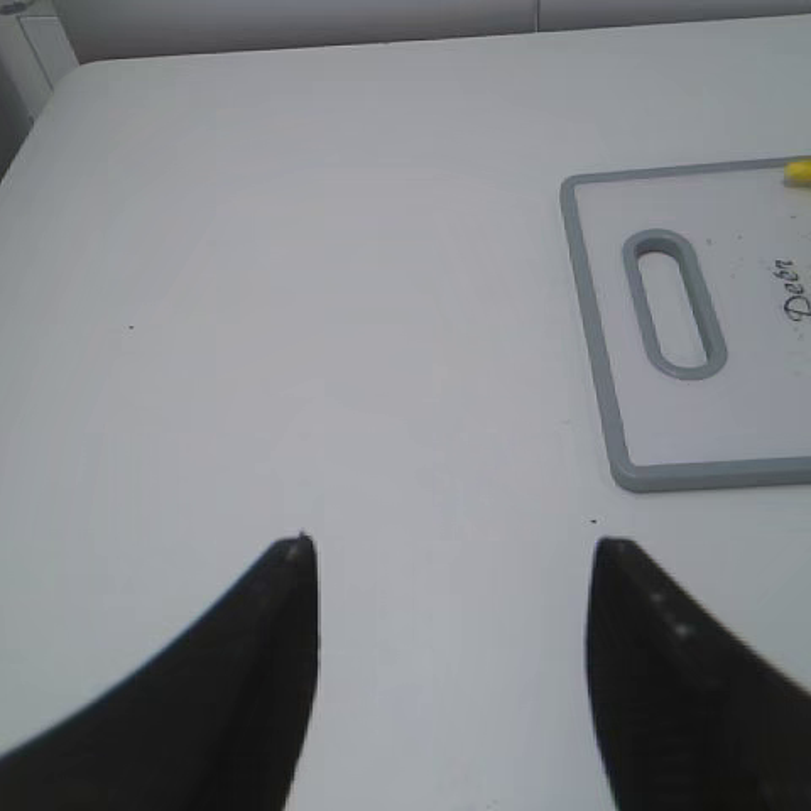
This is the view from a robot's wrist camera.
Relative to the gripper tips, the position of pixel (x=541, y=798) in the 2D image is lower.
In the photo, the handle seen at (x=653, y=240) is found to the right of the gripper.
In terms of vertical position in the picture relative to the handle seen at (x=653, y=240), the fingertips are further down.
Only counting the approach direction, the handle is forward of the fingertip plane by 15 inches.
